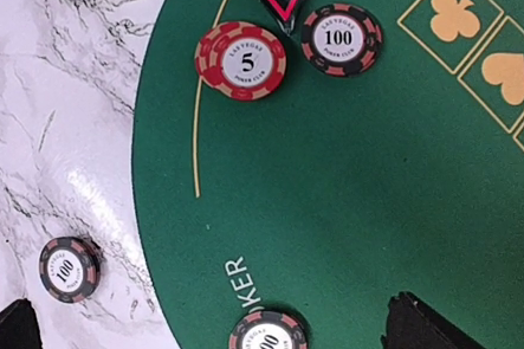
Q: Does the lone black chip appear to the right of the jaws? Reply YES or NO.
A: NO
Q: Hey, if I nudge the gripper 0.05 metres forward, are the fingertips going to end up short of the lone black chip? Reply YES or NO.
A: YES
